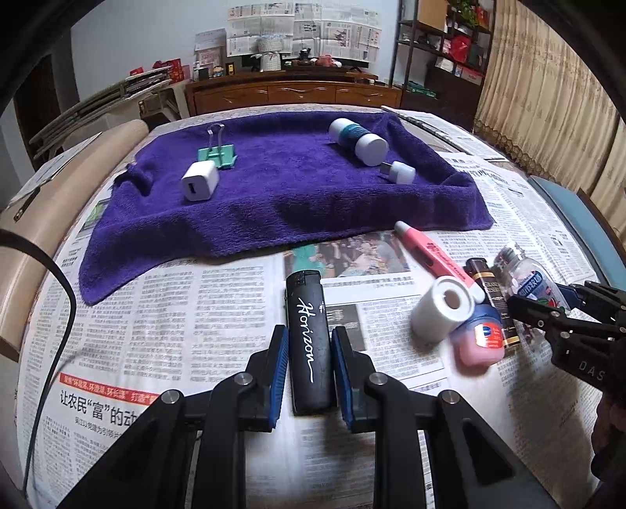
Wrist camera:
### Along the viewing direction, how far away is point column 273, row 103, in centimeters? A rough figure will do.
160

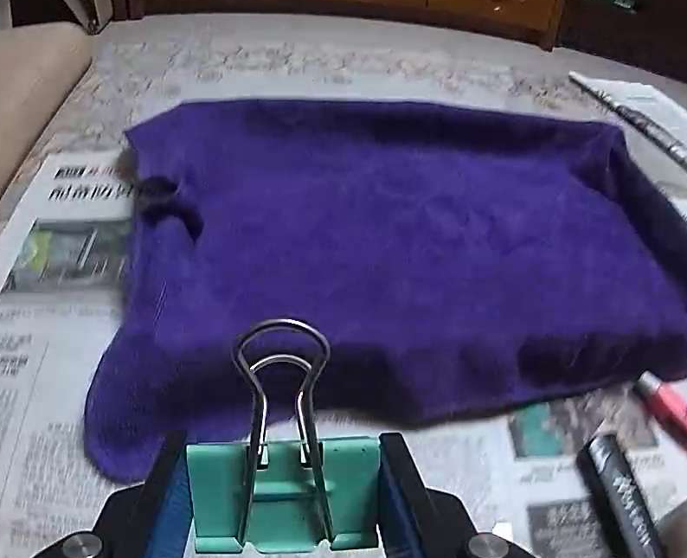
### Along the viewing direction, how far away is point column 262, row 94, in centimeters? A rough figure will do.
43

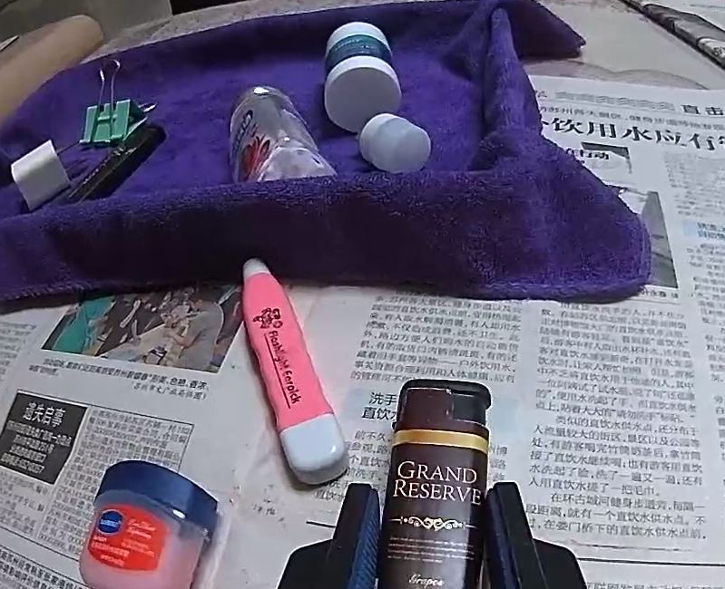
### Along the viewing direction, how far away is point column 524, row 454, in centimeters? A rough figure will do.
14

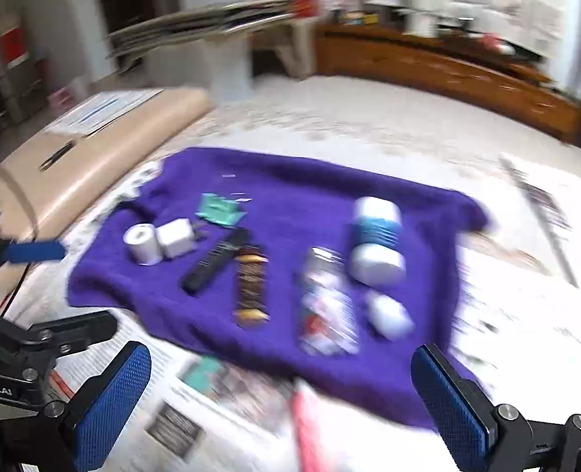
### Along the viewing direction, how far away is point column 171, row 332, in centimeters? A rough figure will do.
21

